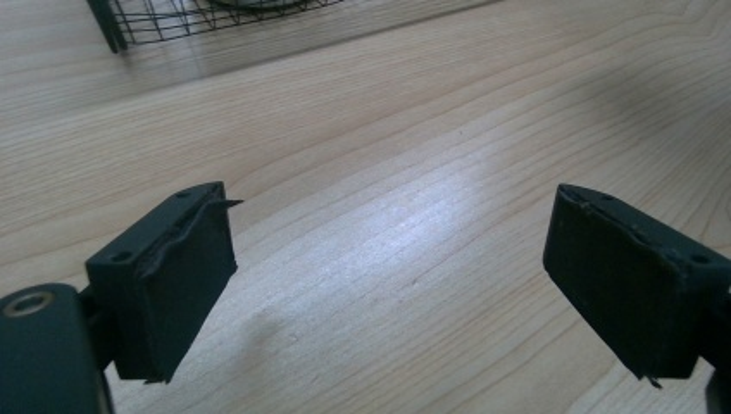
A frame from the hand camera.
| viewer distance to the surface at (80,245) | 5.4 inches |
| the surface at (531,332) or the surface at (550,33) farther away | the surface at (550,33) |
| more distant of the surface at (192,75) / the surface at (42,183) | the surface at (192,75) |
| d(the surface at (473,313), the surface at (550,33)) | 8.0 inches |
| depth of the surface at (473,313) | 5.7 inches |
